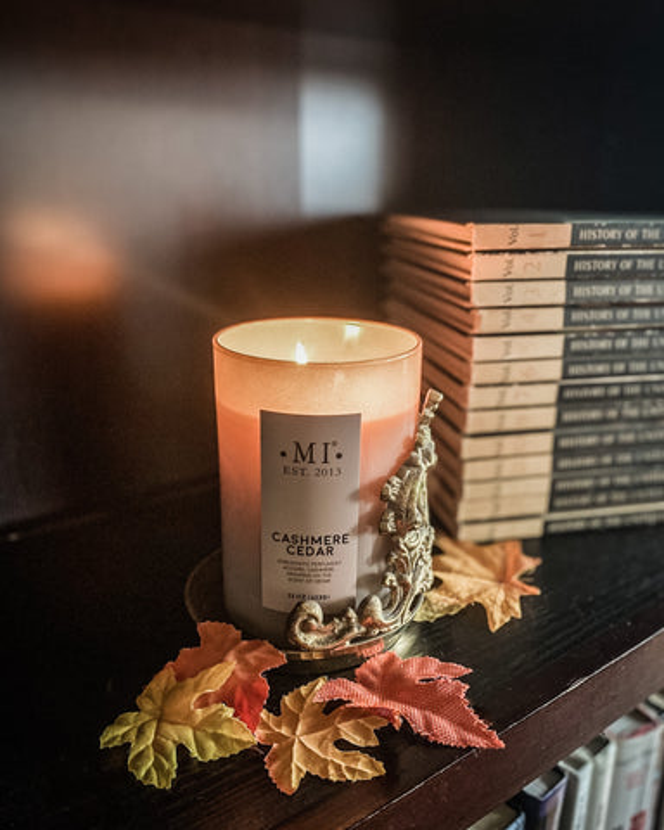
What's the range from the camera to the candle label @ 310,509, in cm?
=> 44.6 cm
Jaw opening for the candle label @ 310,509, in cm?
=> 3.9 cm
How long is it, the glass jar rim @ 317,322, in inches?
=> 3.6 in
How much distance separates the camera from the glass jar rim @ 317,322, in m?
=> 0.523 m
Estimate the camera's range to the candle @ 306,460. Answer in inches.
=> 17.4 in
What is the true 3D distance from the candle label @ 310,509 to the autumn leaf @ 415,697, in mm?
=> 85 mm
